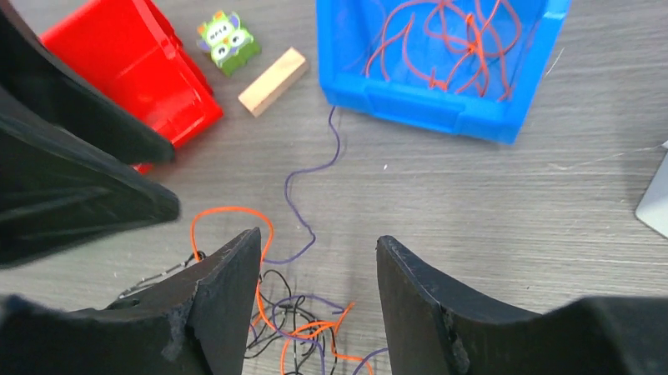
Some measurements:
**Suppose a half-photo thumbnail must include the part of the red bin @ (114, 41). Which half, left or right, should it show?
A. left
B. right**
A

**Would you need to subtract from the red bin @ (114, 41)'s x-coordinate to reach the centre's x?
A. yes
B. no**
B

